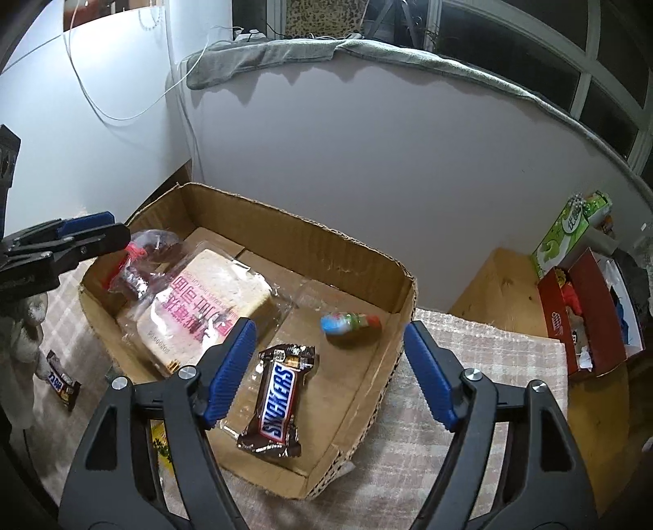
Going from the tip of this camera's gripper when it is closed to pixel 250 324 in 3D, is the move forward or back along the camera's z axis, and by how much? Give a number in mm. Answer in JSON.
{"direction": "back", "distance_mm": 22}

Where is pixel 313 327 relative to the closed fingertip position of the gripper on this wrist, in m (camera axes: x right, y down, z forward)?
(-0.013, 0.021, 0.071)

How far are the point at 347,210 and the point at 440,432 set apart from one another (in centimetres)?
59.6

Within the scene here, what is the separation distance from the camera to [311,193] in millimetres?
667

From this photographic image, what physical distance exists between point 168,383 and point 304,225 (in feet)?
0.51

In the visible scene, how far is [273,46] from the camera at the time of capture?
1.268 ft

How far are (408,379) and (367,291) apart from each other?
82mm

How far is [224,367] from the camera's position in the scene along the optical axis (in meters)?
0.08

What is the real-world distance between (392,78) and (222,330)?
515 millimetres

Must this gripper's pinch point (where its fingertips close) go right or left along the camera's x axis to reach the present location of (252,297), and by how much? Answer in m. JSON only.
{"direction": "left", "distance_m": 0.059}

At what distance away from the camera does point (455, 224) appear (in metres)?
0.61

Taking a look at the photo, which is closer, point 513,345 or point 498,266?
point 513,345

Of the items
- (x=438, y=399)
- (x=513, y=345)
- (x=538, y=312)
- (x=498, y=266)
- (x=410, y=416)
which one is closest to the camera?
(x=438, y=399)

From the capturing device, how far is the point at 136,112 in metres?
0.40

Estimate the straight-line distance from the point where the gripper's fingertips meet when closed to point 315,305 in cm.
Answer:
8.5

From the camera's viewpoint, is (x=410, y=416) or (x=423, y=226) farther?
(x=423, y=226)

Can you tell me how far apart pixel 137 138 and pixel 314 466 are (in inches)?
27.89

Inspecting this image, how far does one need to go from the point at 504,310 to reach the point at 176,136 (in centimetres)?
99.9

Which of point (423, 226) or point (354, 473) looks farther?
point (423, 226)

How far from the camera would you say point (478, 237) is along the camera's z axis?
618mm

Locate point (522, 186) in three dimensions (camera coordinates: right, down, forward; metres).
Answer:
(0.479, -0.176, 0.463)

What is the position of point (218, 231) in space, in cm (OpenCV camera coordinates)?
(-12.0, -2.9, 25.9)

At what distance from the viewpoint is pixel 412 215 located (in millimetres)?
630

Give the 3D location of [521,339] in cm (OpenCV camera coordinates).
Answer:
(20.0, 8.5, 19.3)

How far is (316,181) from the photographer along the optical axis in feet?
2.08

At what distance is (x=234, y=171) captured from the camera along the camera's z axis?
2.202 ft

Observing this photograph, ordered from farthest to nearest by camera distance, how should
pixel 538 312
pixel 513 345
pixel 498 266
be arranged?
pixel 498 266 > pixel 538 312 > pixel 513 345
